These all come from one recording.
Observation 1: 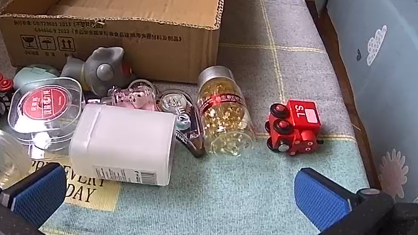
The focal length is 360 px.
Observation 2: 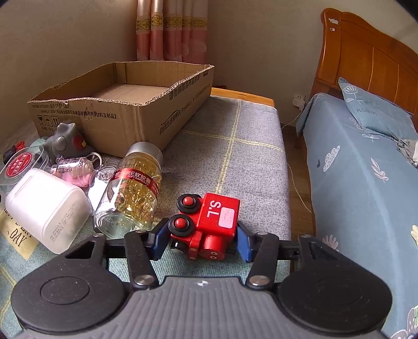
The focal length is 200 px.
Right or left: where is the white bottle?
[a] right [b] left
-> [b]
